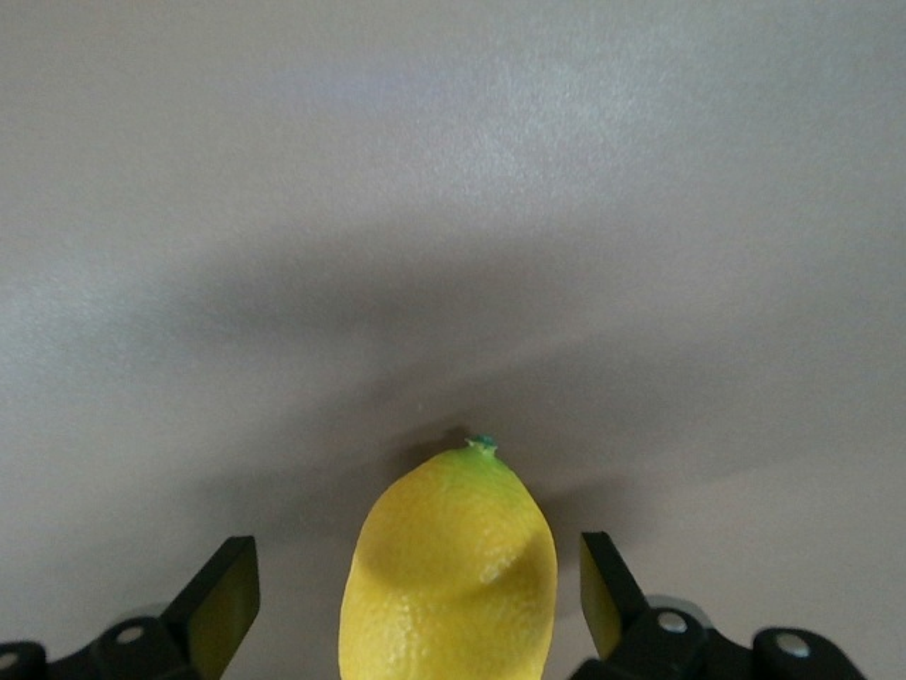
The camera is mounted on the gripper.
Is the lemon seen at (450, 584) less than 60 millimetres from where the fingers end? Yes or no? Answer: yes
